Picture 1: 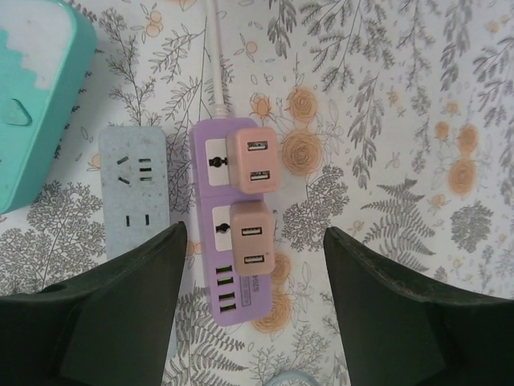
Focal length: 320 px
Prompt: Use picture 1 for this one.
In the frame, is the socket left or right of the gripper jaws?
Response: Left.

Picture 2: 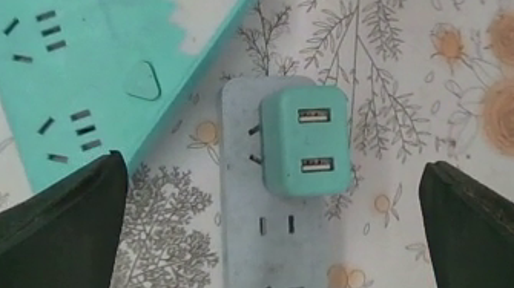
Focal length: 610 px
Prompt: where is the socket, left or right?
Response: Left.

